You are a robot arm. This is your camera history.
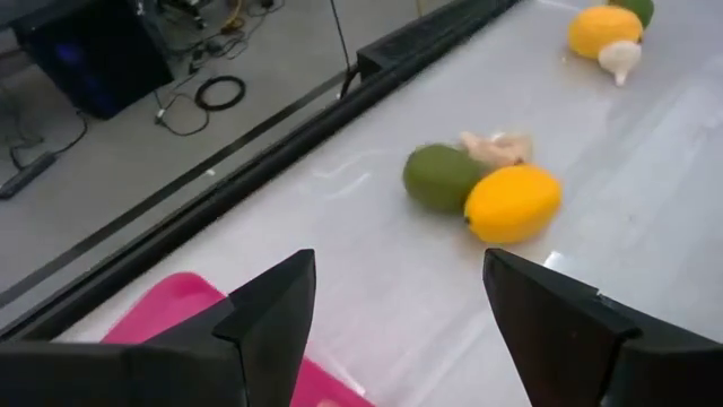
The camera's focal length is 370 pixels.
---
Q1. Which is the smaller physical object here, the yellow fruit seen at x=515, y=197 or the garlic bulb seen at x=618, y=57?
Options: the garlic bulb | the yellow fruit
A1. the garlic bulb

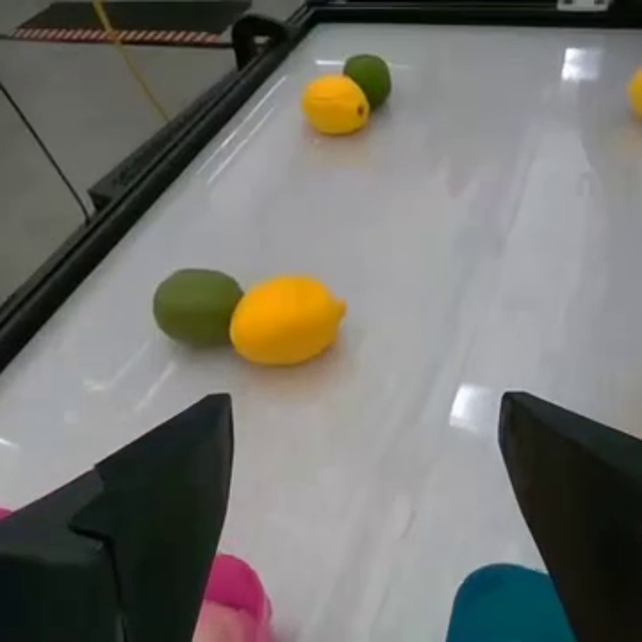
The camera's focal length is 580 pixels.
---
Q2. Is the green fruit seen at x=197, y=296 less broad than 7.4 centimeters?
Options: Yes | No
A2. Yes

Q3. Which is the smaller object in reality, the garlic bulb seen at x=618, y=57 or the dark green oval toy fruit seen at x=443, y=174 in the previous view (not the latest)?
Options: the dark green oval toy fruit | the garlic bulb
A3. the garlic bulb

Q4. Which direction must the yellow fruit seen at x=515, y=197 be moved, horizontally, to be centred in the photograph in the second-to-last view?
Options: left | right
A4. left

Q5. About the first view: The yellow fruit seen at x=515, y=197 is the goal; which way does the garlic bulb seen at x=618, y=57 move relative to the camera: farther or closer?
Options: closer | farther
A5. closer

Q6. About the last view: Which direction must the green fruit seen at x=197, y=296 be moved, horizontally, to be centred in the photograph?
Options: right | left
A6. right

